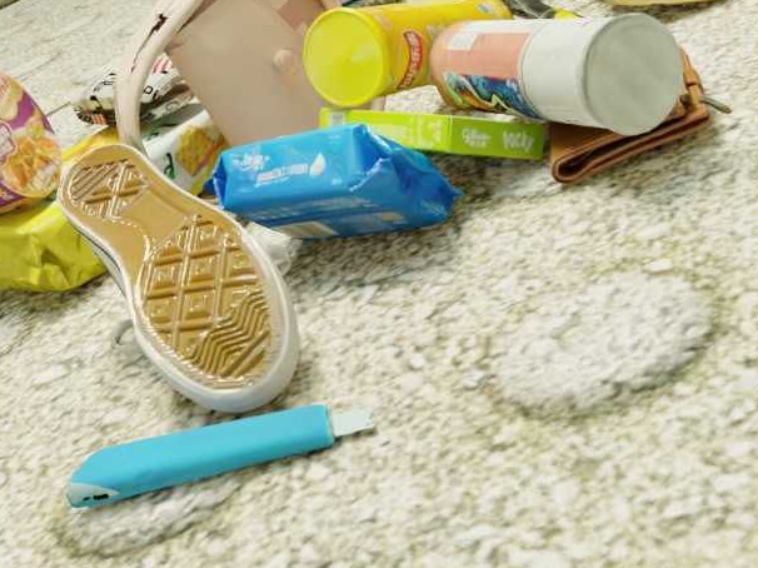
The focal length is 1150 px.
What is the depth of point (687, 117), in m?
0.754
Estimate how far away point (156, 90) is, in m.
0.978
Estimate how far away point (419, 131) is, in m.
0.803
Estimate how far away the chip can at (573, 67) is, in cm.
76.3
